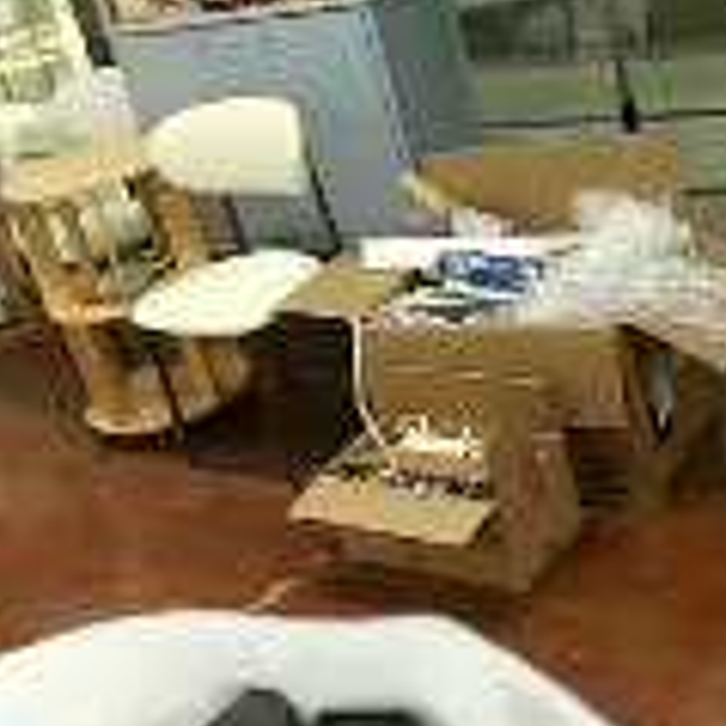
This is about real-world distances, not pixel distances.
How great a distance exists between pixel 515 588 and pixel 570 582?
8.8 cm

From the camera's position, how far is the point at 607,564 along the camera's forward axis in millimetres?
2262

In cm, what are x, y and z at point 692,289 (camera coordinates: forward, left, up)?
(231.2, -53.4, 11.8)

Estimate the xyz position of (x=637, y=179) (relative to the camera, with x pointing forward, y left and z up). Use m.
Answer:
(2.556, -0.491, 0.327)

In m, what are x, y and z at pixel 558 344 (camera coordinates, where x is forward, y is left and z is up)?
(2.255, -0.311, 0.028)

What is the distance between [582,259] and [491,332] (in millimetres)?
221

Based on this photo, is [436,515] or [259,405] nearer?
[436,515]

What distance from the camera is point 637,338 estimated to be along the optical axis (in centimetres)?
232.2

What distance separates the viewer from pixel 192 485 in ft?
9.462

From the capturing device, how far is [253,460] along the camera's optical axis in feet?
9.555

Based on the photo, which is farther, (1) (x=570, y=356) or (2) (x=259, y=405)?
(2) (x=259, y=405)

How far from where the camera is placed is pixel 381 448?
2.446 metres

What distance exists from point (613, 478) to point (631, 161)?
1.894ft

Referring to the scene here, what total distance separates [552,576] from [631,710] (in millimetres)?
353

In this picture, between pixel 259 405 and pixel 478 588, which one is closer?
pixel 478 588

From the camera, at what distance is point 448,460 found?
7.542 feet

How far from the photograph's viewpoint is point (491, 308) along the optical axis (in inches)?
92.24

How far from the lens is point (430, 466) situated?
2318mm

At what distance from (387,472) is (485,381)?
9.76 inches

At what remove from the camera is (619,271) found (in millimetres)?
2329

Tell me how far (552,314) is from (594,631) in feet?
1.666
